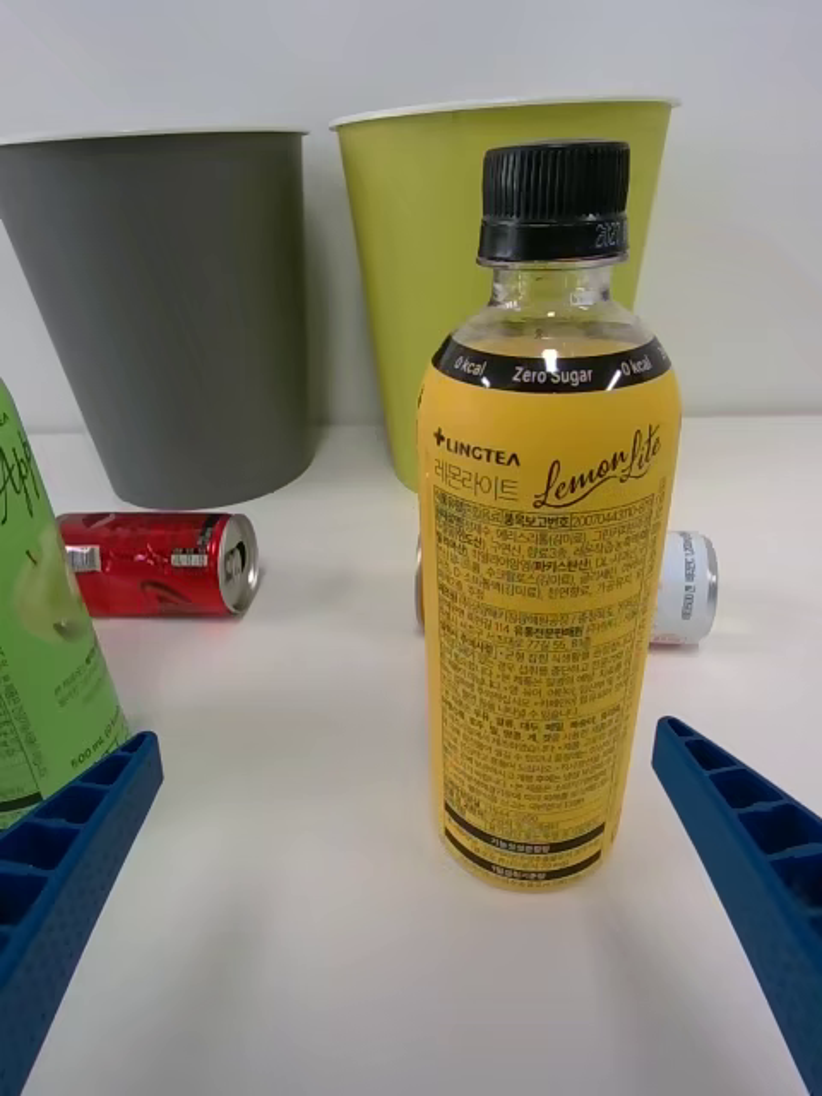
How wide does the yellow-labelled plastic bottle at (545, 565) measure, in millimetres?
59 millimetres
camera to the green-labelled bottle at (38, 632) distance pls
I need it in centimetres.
That's 21.2 centimetres.
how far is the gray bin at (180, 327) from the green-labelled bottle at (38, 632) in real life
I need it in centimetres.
Close to 25.4 centimetres.
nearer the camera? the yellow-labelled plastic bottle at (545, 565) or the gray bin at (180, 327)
The yellow-labelled plastic bottle is in front.
